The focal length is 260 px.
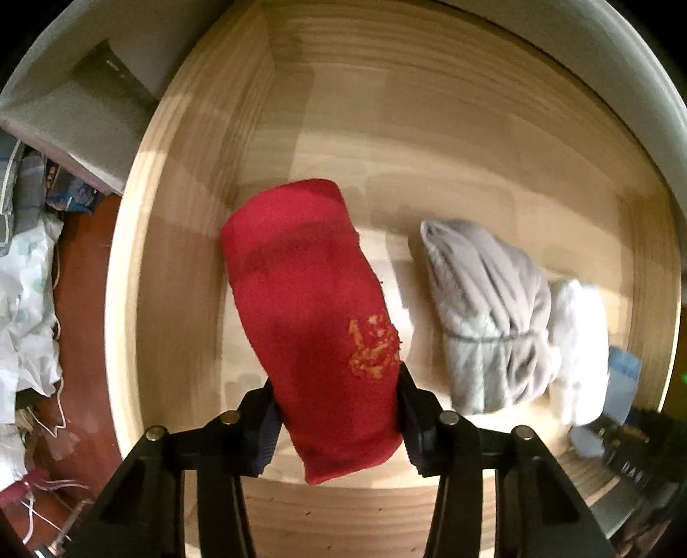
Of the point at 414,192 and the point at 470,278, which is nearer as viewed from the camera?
the point at 470,278

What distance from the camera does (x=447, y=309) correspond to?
10.3 centimetres

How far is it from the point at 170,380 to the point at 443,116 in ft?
0.679

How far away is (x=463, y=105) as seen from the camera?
13.1 cm

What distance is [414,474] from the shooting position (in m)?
0.135

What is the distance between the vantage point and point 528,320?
0.089 meters

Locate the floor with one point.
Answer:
[82,275]

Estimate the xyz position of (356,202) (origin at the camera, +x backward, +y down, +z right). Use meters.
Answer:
(-0.130, -0.048, 0.009)

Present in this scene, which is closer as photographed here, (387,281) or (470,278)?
(470,278)

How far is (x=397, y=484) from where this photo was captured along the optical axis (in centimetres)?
13.5

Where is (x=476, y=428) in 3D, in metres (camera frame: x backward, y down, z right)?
(-0.068, 0.042, 0.044)

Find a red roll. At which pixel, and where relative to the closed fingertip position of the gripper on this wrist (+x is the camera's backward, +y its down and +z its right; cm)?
(314, 326), offset (4.7, -2.5, -0.8)

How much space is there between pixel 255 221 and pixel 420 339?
3.86 inches

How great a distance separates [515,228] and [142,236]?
7.34 inches

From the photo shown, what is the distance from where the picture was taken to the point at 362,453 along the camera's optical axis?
8.7 centimetres

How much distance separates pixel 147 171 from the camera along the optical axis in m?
0.060

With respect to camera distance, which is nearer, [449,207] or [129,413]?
[129,413]

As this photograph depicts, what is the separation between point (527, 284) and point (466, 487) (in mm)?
81

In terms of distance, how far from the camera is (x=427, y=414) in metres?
0.080

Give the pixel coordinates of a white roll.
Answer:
(580, 344)
